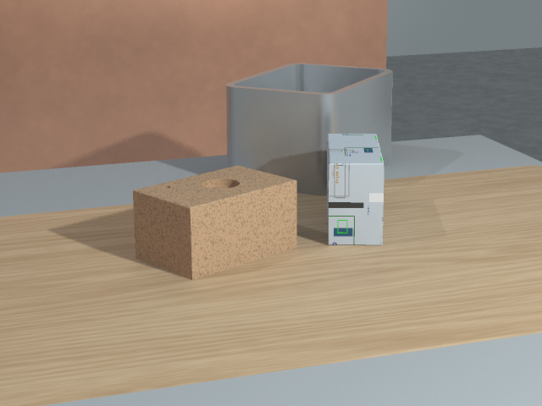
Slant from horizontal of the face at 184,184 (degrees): 0
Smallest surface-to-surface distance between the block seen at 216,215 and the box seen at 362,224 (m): 0.020
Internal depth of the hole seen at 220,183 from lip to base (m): 0.005
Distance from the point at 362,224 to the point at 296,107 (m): 0.142
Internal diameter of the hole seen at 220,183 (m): 0.023
